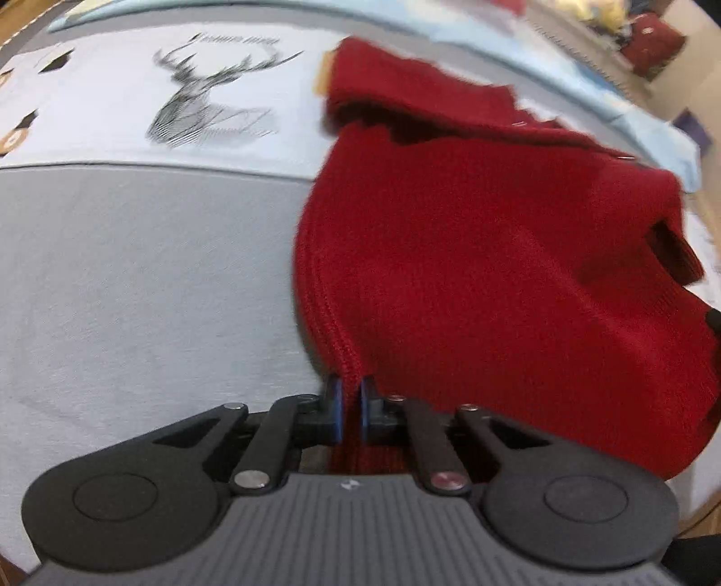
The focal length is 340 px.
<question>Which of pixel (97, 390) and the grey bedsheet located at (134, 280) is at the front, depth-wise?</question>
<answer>pixel (97, 390)</answer>
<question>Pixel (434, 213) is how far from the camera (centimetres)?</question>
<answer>18.8 cm</answer>
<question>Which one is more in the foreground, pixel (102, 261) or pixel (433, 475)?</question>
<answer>pixel (433, 475)</answer>
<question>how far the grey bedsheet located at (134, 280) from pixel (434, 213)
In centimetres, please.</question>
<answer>18.4 cm</answer>
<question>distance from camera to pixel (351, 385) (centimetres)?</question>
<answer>14.5 cm</answer>
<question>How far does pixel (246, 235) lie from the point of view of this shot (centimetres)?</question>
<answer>19.8 cm</answer>
